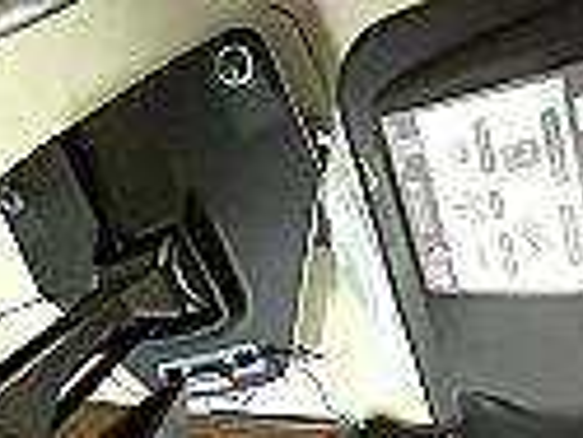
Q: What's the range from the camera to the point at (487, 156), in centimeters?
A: 19.2 centimeters or so.
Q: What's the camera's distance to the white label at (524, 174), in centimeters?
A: I'd estimate 19.0 centimeters.
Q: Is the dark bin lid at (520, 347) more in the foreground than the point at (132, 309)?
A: Yes
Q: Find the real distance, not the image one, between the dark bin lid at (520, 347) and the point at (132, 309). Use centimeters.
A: I get 44.2 centimeters.
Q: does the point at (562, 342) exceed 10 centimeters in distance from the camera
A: Yes
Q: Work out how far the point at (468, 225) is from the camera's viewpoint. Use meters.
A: 0.210 meters, roughly.
